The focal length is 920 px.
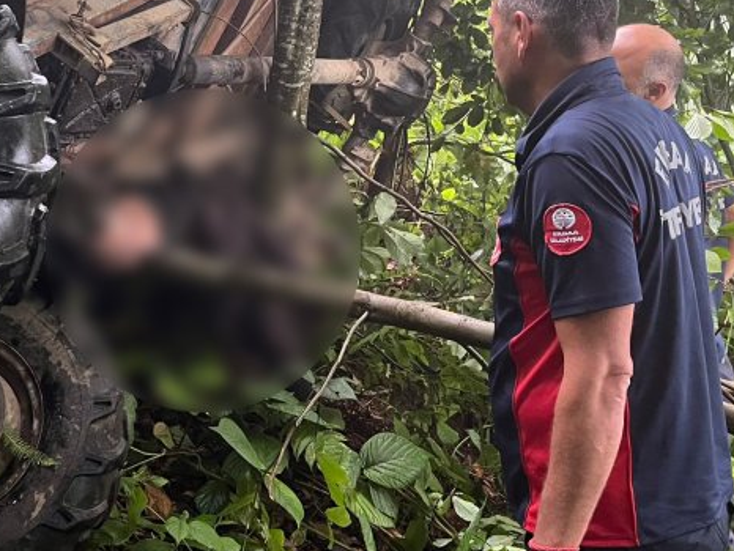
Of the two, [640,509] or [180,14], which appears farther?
[180,14]

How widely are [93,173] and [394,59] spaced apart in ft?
12.4

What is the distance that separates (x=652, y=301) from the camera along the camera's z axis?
2.34 meters

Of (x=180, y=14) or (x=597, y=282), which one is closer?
(x=597, y=282)

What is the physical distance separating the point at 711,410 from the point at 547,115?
84 cm

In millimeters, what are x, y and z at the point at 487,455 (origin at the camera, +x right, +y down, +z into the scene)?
(515, 788, 4266)

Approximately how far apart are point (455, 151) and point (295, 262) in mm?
3655

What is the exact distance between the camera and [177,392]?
3.00 m

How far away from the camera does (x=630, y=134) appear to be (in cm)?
226

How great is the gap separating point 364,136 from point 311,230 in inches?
141

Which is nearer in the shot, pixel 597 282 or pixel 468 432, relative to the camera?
pixel 597 282

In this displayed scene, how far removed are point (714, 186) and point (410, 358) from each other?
177 cm

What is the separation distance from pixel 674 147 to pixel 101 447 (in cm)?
181

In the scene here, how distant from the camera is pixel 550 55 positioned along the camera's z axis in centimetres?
247

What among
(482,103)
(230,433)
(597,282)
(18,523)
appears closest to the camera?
(597,282)

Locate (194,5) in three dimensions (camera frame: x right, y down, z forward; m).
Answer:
(-0.79, -1.24, 4.10)

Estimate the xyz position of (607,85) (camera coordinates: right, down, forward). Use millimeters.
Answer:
(594, -480, 2400)

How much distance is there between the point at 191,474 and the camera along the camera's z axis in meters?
3.51

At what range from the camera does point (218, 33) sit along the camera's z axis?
4748mm

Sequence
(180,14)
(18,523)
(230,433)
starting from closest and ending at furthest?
(18,523) < (230,433) < (180,14)

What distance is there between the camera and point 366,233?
156 inches

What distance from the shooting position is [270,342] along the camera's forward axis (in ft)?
9.25

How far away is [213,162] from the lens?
8.65 feet
